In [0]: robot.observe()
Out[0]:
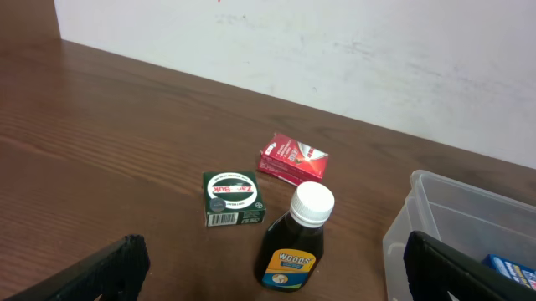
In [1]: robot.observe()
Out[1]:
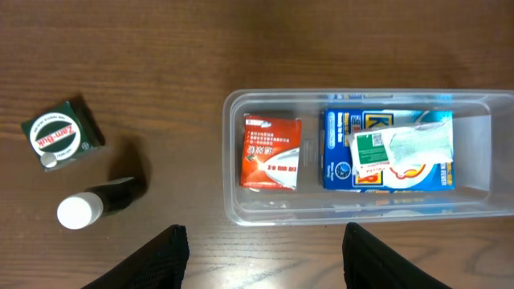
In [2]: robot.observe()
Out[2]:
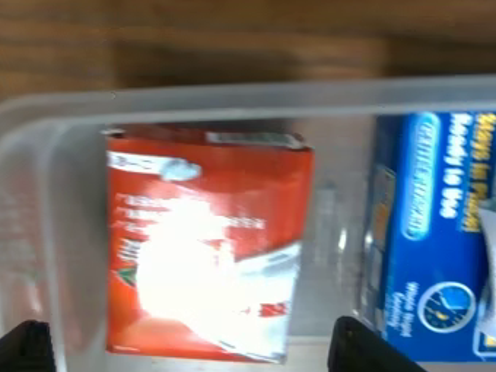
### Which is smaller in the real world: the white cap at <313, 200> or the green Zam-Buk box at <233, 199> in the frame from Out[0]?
The white cap

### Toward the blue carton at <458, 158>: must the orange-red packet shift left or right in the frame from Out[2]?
Right

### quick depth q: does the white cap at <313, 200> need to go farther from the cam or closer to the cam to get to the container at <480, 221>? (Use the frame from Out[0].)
Farther

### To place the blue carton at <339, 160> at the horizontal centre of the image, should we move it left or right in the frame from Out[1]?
Left

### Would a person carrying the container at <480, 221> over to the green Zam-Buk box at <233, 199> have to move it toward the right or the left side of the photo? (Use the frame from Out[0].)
Left

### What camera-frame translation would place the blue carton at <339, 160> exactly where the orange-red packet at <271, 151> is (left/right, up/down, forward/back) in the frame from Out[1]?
Left 0.085 metres; up 0.012 metres; back 0.015 metres

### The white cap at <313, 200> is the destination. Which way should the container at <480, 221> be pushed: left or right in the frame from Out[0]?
Left

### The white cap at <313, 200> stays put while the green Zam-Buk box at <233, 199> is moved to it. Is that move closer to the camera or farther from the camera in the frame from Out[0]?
Closer

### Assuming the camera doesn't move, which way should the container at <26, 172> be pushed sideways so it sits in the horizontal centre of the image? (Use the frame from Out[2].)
Right

